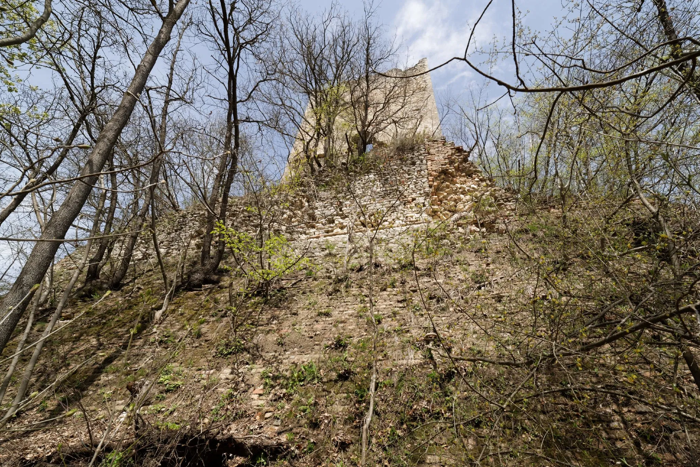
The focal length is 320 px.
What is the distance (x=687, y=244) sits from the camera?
3.07 m

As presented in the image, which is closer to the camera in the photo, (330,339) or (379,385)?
(379,385)

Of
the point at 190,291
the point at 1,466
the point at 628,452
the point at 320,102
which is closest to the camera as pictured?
the point at 628,452

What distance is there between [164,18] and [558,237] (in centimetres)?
722

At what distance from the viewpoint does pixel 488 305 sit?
14.2 feet

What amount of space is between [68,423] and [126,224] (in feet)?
15.6

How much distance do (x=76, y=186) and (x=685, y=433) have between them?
6370mm

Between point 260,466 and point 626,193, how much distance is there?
5.76 m

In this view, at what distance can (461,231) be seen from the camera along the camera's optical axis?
658 centimetres

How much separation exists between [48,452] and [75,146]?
349 cm

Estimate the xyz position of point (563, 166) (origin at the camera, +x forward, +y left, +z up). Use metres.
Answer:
(6.98, -4.68, 1.46)

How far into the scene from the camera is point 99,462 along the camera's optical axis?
317 centimetres

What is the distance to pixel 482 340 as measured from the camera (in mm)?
3795

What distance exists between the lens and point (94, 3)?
4770 mm

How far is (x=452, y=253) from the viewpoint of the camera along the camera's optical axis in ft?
19.9

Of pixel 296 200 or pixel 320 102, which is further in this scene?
pixel 320 102

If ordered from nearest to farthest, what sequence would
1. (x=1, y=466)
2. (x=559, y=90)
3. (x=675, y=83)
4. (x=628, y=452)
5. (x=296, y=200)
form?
(x=559, y=90) → (x=628, y=452) → (x=1, y=466) → (x=675, y=83) → (x=296, y=200)

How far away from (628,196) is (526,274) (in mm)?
1756

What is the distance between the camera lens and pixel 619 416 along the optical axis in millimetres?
2775

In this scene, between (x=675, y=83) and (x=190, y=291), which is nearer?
(x=675, y=83)

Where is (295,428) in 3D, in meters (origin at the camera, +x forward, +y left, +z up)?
(3.32, 0.57, -2.04)

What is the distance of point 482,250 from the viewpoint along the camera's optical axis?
504 centimetres

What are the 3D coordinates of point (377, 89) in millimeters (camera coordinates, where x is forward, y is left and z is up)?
(12203, -1041, 5526)
